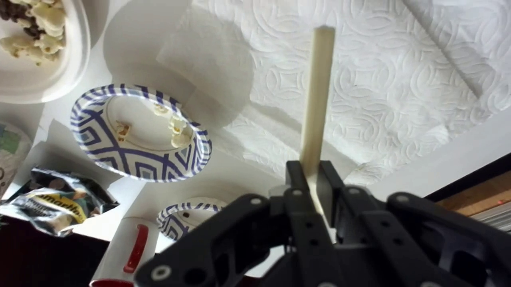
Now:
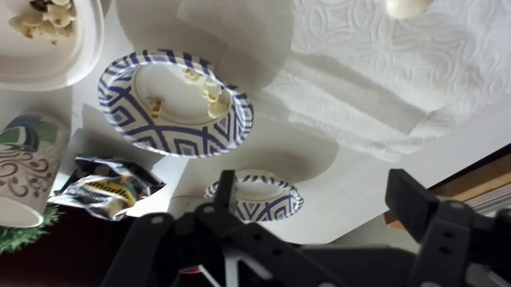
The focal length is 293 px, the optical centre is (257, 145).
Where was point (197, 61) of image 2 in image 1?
[167, 99]
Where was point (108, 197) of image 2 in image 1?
[57, 211]
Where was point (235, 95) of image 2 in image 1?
[197, 131]
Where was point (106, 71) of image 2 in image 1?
[83, 96]
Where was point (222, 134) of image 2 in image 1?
[181, 163]
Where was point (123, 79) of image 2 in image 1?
[97, 104]
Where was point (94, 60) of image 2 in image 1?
[73, 84]
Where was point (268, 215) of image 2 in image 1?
hidden
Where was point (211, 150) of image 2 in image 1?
[169, 176]
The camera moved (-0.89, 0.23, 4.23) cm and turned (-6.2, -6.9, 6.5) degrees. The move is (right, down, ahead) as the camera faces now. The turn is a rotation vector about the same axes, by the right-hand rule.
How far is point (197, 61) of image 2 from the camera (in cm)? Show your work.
Match in image 1: (167, 99)
Lens distortion: small
With the camera's turn undone = (167, 99) rotated by (6.2, 6.9, -6.5) degrees = (197, 76)
Shift in y = 76 - 61 = 15 px
Pixels from centre = 76 - 145 = -69 px
Depth = (focal length * move down - pixels from centre * move ahead) / shift = (293 * 0.23 - (-69) * 4.23) / 15 = (67.39 - (-291.87)) / 15 = 359.26 / 15 = 24.0 cm
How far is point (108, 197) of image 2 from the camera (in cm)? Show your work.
Match in image 1: (57, 211)
Lens distortion: small
With the camera's turn undone = (57, 211) rotated by (6.2, 6.9, -6.5) degrees = (114, 193)
Shift in x = 114 - 108 = 6 px, too small to triangulate
Estimated depth: about 46.6 cm
